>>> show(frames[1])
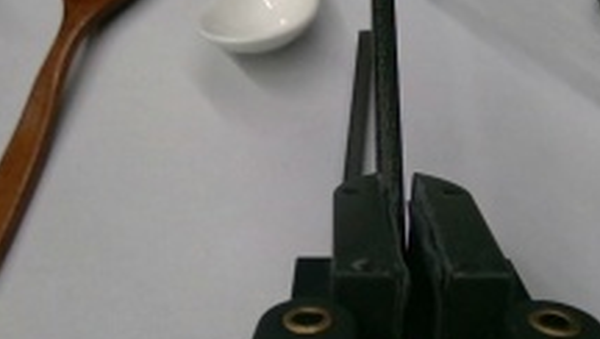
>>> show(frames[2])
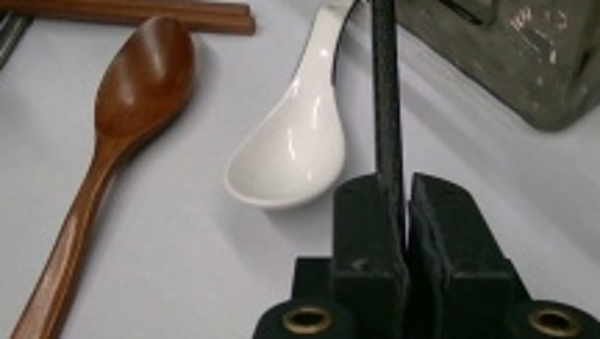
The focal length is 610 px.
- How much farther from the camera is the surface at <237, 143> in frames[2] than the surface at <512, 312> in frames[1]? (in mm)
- 180 millimeters
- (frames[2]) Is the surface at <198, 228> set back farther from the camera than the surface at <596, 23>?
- yes
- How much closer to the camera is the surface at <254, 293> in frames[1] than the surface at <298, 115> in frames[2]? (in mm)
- 64 millimeters
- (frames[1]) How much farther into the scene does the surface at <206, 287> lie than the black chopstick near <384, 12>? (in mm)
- 49 millimeters
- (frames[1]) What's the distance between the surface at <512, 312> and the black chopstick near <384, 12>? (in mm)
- 75 millimeters
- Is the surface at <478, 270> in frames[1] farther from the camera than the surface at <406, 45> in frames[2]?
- no
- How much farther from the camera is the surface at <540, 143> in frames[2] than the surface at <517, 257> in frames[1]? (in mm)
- 58 millimeters
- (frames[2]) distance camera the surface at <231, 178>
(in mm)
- 214 millimeters
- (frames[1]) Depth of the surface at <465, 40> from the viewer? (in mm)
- 209 millimeters
